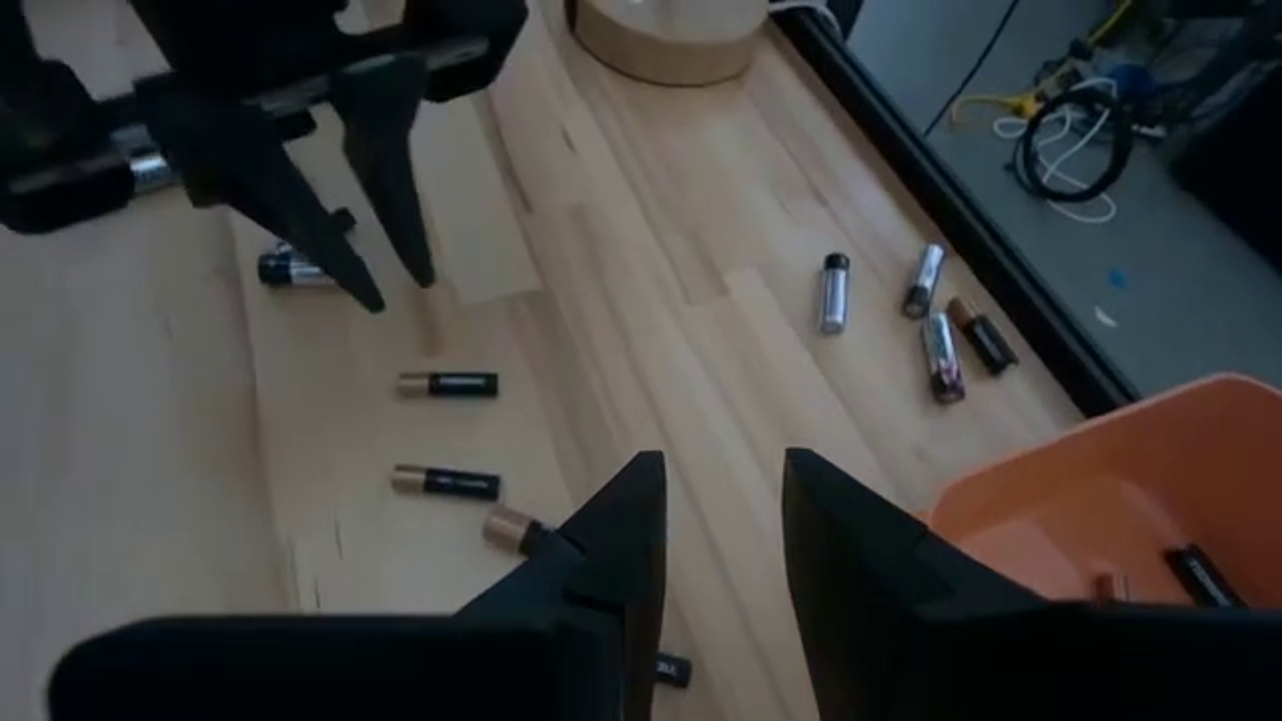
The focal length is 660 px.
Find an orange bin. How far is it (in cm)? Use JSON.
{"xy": [1154, 481], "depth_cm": 31.2}
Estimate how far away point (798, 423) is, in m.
0.32
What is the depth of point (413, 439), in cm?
27.9
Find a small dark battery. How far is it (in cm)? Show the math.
Pixel: (994, 353)
Edge pixels: (955, 299), (1005, 367)
Apparent span = √((1005 − 955)² + (367 − 299)²) = 84 px
Real span ≈ 4.5 cm
Depth = focal length × real span ÷ apparent span = 660 × 4.5 ÷ 84 = 35.4 cm
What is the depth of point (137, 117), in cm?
20.1
